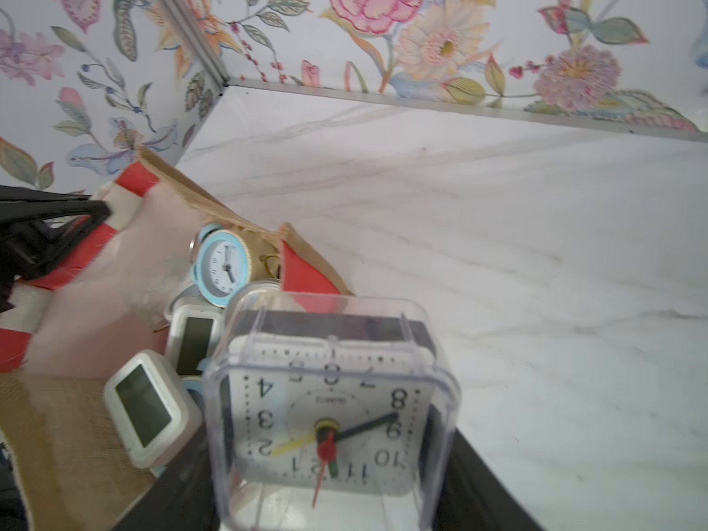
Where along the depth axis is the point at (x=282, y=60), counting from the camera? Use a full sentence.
The point at (x=282, y=60) sits 60.0 cm from the camera.

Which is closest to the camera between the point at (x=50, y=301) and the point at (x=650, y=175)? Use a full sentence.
Between the point at (x=650, y=175) and the point at (x=50, y=301), the nearer to the camera turns out to be the point at (x=50, y=301).

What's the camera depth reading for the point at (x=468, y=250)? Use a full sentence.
In camera coordinates, the point at (x=468, y=250) has a depth of 41.1 cm.

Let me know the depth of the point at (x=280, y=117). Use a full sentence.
The point at (x=280, y=117) lies at roughly 58.7 cm from the camera.

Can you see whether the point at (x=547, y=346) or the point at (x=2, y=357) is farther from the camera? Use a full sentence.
Of the point at (x=547, y=346) and the point at (x=2, y=357), the more remote from the camera is the point at (x=547, y=346).

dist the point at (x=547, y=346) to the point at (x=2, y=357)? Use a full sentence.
A straight line from the point at (x=547, y=346) to the point at (x=2, y=357) would be 53.3 cm long.

